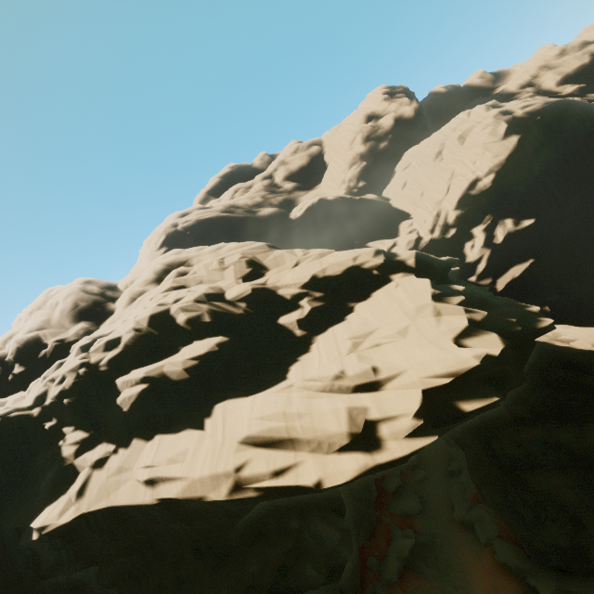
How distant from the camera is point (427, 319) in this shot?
11.3 metres

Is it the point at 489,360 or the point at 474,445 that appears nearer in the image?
the point at 489,360

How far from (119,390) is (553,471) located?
22.7 meters

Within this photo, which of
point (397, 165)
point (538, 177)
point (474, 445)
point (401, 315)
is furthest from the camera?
point (397, 165)

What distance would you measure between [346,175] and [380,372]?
66.6 meters

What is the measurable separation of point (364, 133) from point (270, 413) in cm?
7634

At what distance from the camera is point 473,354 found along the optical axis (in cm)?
886

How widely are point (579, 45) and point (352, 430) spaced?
359ft

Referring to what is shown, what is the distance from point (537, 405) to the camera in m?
18.0

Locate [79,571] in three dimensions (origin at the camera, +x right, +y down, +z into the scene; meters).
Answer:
(-8.68, 10.94, 11.84)

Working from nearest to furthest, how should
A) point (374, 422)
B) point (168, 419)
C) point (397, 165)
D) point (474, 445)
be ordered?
point (374, 422) < point (168, 419) < point (474, 445) < point (397, 165)

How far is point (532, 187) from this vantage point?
47.8 metres

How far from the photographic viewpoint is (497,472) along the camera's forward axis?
17609 millimetres

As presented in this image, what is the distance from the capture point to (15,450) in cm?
1466

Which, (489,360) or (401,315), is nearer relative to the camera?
(489,360)

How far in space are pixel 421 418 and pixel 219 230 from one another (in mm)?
63785

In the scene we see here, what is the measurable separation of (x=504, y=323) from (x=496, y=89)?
324 ft

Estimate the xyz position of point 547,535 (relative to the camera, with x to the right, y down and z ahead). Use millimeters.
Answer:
(12442, 11888, 14773)

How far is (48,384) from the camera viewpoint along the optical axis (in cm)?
1547

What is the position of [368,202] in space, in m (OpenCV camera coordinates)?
(15.50, -20.30, 64.00)

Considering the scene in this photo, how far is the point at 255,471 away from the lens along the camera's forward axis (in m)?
8.89

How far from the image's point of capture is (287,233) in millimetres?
66688

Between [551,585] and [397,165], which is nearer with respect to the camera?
[551,585]
